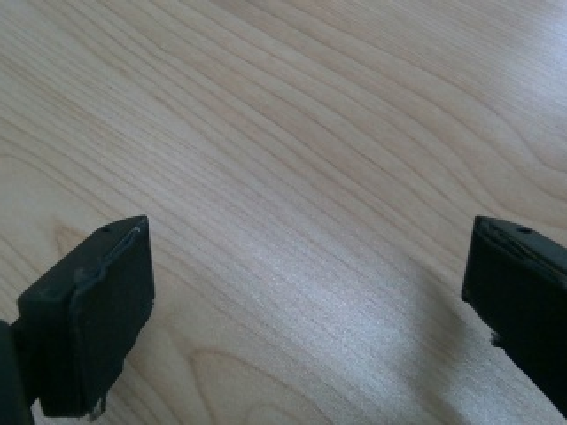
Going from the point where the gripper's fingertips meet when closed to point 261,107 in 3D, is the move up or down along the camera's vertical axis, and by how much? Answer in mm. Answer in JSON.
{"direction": "up", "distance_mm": 45}

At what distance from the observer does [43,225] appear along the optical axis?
0.384 feet

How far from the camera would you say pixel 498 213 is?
0.405 feet

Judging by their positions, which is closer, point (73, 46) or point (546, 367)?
point (546, 367)

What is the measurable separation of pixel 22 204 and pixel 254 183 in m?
0.074

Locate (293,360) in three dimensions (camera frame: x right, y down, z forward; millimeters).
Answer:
(3, 39, 102)

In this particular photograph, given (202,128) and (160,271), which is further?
(202,128)

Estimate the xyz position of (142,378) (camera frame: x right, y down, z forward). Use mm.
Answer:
(-36, 43, 98)

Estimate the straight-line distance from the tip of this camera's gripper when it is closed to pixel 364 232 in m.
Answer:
0.020

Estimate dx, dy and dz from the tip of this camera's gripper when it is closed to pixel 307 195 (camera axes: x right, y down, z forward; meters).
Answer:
(0.002, -0.012, 0.012)

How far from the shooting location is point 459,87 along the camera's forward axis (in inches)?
5.84

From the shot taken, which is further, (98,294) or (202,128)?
(202,128)

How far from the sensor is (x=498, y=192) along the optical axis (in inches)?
5.01

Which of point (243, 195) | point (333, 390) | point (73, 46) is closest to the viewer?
point (333, 390)

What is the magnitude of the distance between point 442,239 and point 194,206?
7.8 centimetres

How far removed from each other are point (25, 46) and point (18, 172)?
64mm

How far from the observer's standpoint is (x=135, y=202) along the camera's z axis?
12.2 centimetres

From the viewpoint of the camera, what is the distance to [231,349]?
102 millimetres

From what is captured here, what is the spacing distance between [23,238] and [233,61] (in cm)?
9.8

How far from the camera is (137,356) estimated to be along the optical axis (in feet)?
0.330

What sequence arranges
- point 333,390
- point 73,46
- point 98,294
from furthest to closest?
point 73,46 > point 333,390 > point 98,294

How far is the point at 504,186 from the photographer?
0.128 meters

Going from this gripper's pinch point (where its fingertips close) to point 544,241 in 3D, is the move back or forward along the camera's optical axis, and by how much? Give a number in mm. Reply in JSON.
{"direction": "back", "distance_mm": 37}

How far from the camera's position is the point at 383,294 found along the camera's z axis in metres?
0.110

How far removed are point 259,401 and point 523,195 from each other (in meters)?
0.104

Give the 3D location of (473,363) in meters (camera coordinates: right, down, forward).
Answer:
(0.050, 0.040, 0.102)
